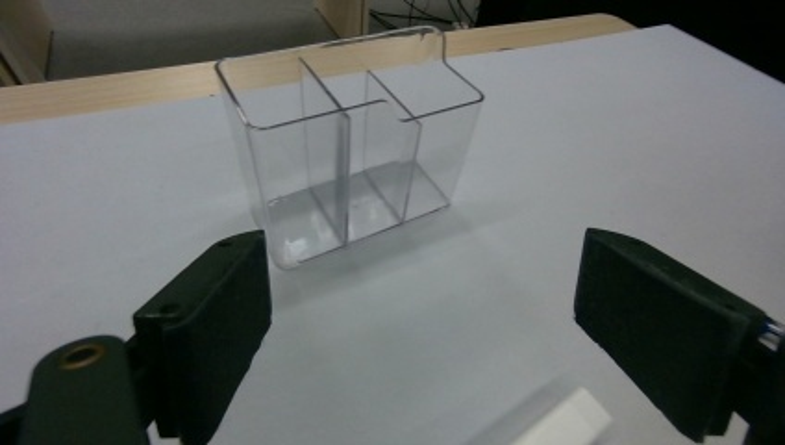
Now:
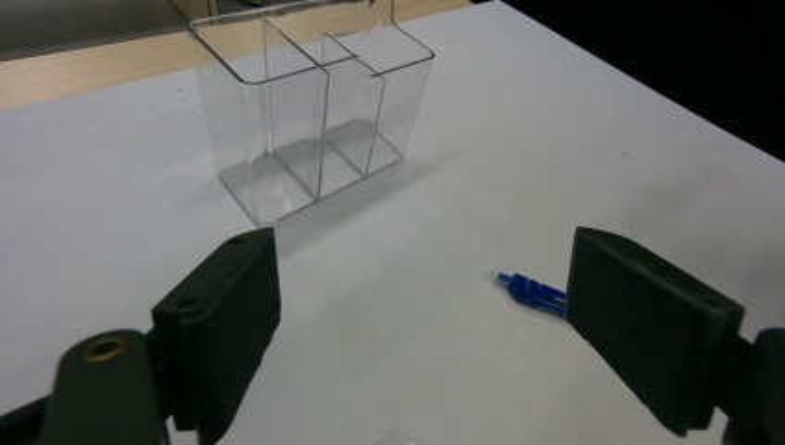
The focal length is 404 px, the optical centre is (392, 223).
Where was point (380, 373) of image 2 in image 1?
[544, 331]
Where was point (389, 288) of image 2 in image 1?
[553, 264]
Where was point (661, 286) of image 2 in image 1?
on the gripper
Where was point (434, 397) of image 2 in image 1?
[594, 362]
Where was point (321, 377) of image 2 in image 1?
[492, 322]
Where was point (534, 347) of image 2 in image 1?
hidden
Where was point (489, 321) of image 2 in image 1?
hidden
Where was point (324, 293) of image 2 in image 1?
[496, 257]
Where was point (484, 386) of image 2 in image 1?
hidden
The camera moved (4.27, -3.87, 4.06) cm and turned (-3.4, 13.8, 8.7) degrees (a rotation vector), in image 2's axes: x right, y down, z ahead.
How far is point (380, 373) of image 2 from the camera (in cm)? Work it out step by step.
Same point in image 1: (544, 331)
Lens distortion: small
With the camera's turn undone = (544, 331) rotated by (3.4, -13.8, -8.7) degrees = (451, 285)
Parallax in y = 285 - 373 = -88 px
Pixels from centre = 285 - 223 = 62 px
Depth = (focal length × move down - pixels from centre × move ahead) / parallax = (404 × (-3.87) - 62 × 4.06) / (-88) = (-1563.48 - 251.72) / (-88) = -1815.2 / (-88) = 20.6 cm
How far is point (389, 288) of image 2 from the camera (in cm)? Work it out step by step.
Same point in image 1: (553, 264)
Lens distortion: small
With the camera's turn undone = (553, 264) rotated by (3.4, -13.8, -8.7) degrees = (451, 222)
Parallax in y = 222 - 288 = -66 px
Pixels from centre = 222 - 223 = -1 px
Depth = (focal length × move down - pixels from centre × move ahead) / parallax = (404 × (-3.87) - (-1) × 4.06) / (-66) = (-1563.48 - (-4.06)) / (-66) = -1559.42 / (-66) = 23.6 cm
